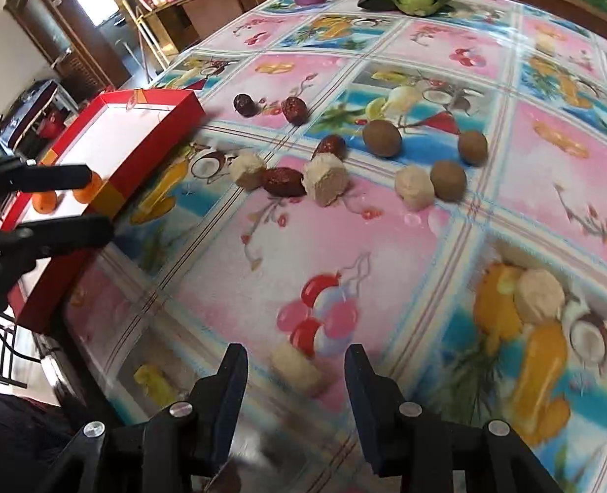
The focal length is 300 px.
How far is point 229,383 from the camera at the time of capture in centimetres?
8.5

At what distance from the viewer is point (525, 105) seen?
0.188 m

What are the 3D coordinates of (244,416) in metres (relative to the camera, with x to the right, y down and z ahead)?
(-0.028, 0.081, 0.127)

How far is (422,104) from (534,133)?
0.094 meters

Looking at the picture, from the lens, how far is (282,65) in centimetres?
29.4

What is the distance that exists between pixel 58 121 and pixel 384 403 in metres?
4.536

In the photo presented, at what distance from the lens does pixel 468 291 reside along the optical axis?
0.136m

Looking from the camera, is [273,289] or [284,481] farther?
[273,289]

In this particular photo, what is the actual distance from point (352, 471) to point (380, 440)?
59 mm

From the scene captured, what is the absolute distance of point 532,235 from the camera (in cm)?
14.0

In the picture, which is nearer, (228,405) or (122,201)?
(228,405)

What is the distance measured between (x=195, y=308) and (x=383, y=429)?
130mm

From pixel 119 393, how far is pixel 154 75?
243.1 centimetres

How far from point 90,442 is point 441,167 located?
0.194 meters

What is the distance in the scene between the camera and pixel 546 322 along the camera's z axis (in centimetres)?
10.7

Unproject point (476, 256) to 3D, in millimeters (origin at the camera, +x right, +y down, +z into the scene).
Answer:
(92, 4, 144)

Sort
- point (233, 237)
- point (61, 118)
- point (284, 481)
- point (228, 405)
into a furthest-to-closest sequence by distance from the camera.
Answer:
point (61, 118) > point (233, 237) > point (284, 481) > point (228, 405)

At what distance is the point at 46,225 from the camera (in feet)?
0.332

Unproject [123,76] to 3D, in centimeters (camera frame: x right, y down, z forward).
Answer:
(-215.4, -213.7, 279.5)

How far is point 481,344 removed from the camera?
122 mm

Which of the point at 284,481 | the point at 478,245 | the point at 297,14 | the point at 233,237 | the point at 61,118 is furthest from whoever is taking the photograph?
the point at 61,118

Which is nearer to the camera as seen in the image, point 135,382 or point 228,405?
point 228,405

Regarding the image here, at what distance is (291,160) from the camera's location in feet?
0.690
